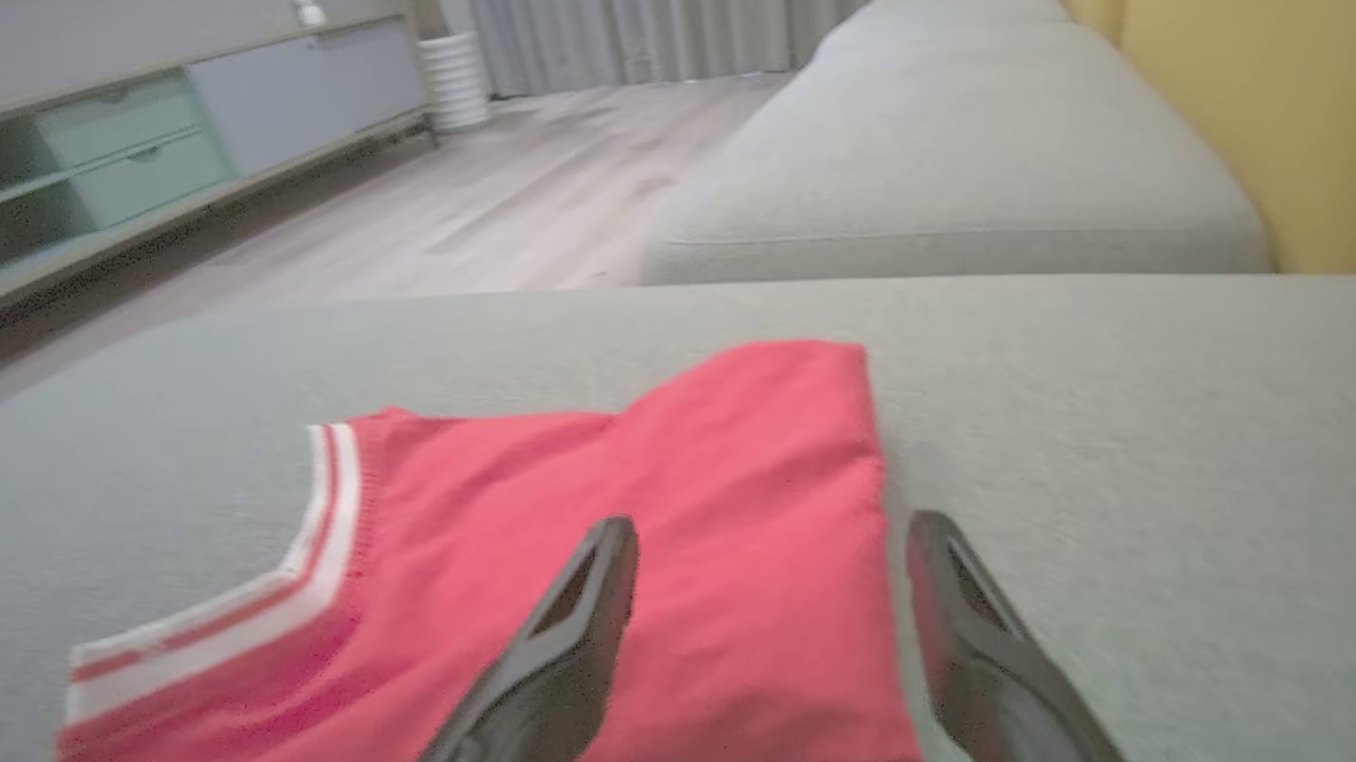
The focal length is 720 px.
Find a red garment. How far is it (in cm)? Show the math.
Pixel: (259, 710)
Edge pixels: (72, 671), (887, 570)
Size in the image = √((887 − 72)² + (671 − 570)²) = 821 px
Physical size ≈ 20.3 cm
Distance = focal length × physical size / size in the image = 720 × 20.3 / 821 = 17.8 cm
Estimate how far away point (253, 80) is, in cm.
212.2
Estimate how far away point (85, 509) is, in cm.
33.4
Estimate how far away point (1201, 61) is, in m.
0.83
